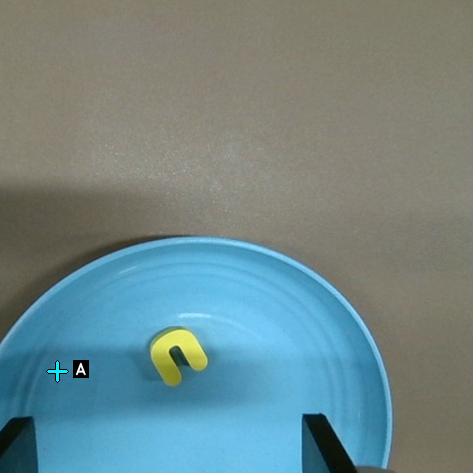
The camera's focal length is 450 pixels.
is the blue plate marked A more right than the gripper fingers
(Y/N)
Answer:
N
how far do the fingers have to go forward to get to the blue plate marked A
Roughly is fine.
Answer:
2 inches
